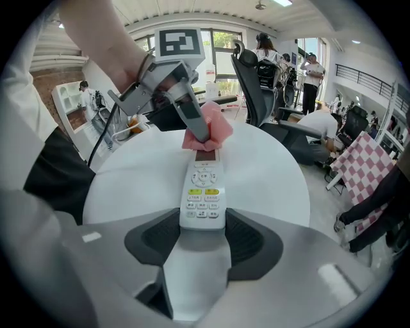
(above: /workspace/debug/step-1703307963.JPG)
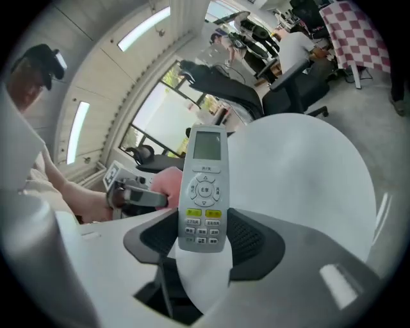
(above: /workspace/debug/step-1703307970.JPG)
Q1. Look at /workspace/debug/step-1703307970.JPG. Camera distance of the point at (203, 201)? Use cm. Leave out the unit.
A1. 9.0

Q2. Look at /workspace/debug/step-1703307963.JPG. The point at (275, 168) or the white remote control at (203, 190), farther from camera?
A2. point at (275, 168)

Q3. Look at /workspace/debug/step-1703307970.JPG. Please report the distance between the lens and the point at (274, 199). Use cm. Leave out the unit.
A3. 12.3

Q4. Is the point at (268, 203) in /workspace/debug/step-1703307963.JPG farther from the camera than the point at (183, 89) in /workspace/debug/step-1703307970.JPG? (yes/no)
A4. no

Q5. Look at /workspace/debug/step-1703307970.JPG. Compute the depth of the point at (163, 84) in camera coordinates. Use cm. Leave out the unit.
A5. 252.6

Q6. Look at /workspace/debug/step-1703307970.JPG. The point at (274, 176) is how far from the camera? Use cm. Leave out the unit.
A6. 14.3

